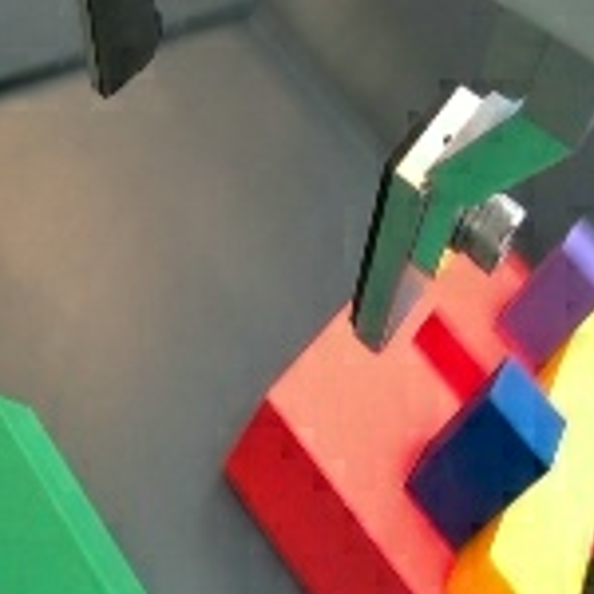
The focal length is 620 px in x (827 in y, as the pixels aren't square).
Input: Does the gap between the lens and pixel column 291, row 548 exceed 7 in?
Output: Yes.
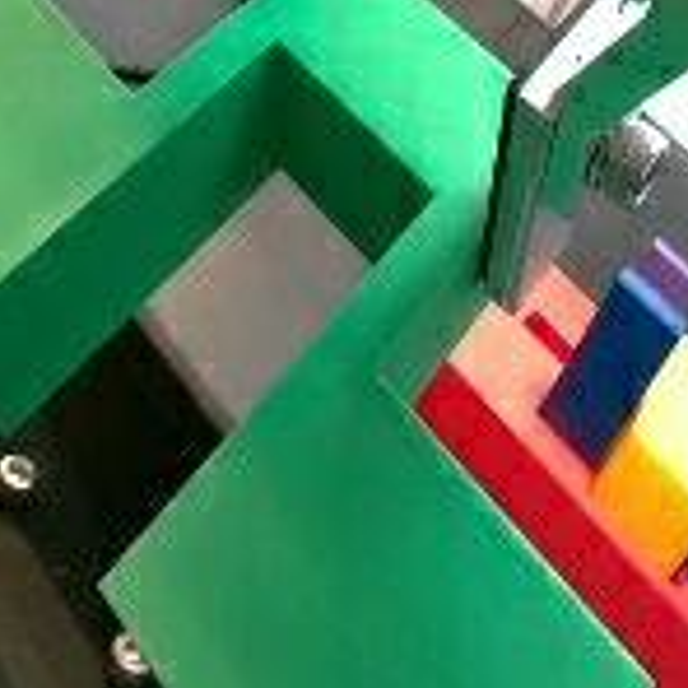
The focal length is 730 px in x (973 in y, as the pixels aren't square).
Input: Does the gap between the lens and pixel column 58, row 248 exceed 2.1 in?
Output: Yes.
